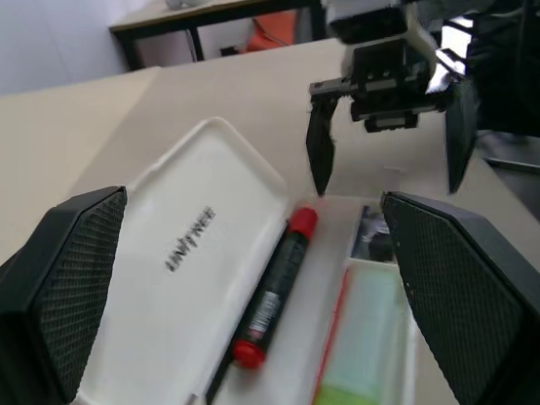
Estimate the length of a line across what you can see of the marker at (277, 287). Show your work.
Actual size ≈ 1.7 cm
Endpoints: (263, 282), (290, 292)
Apparent size = √((290 - 263)² + (292 - 282)²) = 29 px
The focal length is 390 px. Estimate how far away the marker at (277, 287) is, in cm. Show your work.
Depth = focal length × actual size / apparent size = 390 × 1.7 / 29 = 22.9 cm
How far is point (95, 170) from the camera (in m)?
0.471
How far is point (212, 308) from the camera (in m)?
0.224
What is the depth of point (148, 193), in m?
0.226
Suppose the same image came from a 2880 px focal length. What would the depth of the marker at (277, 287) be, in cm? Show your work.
Depth = focal length × actual size / apparent size = 2880 × 1.7 / 29 = 168.8 cm
